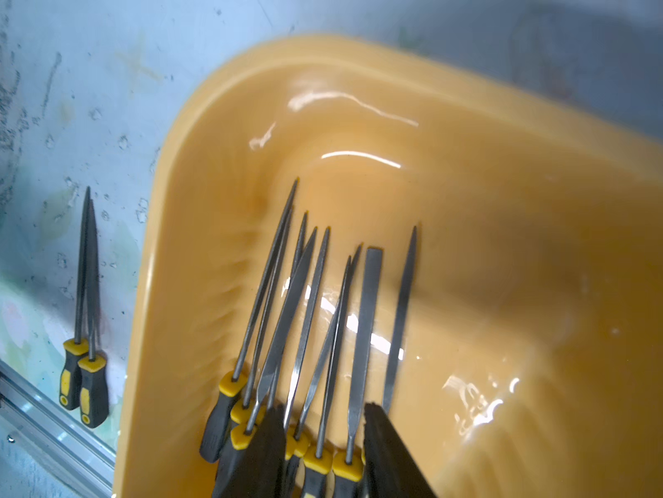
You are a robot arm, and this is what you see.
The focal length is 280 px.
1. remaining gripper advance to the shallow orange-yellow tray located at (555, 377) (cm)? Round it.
2
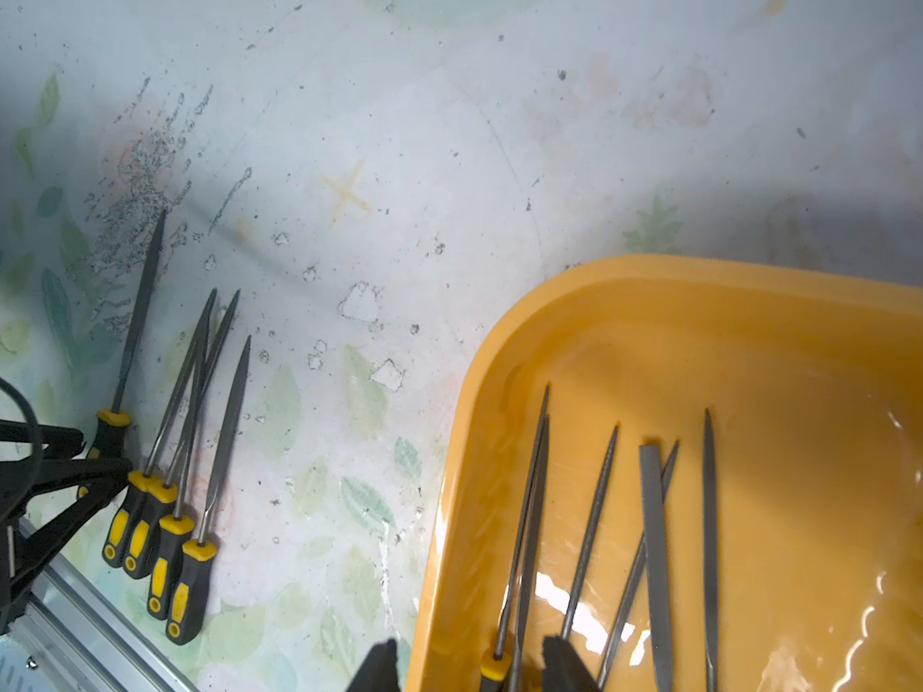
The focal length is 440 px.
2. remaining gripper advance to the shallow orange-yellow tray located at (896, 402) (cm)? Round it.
8
